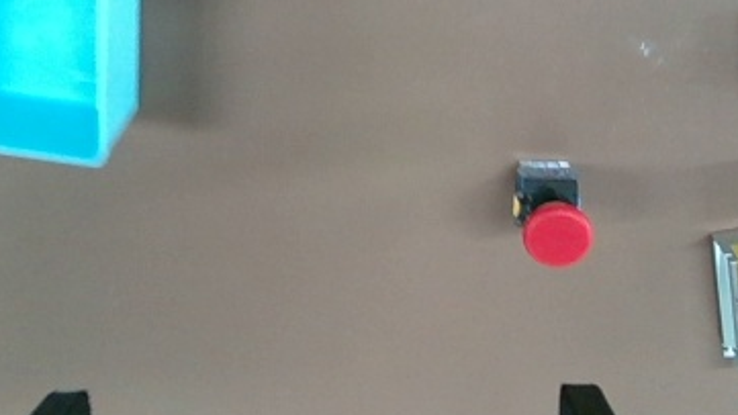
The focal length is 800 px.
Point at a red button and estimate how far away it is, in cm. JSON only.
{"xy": [559, 229], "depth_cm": 43.7}
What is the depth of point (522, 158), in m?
0.51
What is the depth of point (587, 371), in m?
0.55
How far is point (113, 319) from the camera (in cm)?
56.7
